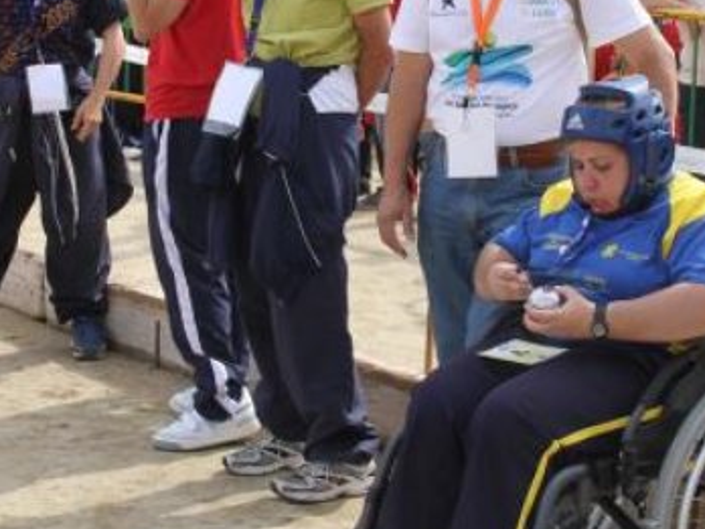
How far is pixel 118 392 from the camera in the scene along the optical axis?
6144 millimetres

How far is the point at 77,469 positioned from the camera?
5.30 meters

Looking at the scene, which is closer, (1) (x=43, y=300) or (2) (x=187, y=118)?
(2) (x=187, y=118)

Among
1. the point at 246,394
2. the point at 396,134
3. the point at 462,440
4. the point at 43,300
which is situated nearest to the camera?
the point at 462,440

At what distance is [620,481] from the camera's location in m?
3.63

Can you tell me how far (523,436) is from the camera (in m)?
3.53

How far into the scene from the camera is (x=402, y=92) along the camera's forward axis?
4.62 meters

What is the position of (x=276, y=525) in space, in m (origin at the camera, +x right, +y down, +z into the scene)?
(-0.21, 0.73, 4.82)

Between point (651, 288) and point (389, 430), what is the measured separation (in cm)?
184

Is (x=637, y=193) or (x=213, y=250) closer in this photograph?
(x=637, y=193)

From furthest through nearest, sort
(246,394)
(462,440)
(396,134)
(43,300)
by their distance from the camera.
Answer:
(43,300)
(246,394)
(396,134)
(462,440)

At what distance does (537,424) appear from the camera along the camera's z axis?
353cm

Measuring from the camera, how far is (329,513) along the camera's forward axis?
492 centimetres

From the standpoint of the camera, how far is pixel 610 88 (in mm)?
3737

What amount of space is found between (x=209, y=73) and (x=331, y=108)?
2.08ft

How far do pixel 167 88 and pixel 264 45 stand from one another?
1.86 feet

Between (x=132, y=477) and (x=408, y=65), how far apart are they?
157 centimetres

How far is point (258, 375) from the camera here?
5.59m

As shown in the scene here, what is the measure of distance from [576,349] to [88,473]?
201cm

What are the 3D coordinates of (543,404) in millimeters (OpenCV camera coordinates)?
(399, 291, 3565)

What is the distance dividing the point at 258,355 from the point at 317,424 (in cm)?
36

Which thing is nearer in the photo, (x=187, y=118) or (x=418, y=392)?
(x=418, y=392)

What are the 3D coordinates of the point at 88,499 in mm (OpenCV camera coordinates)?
(-772, 686, 5028)
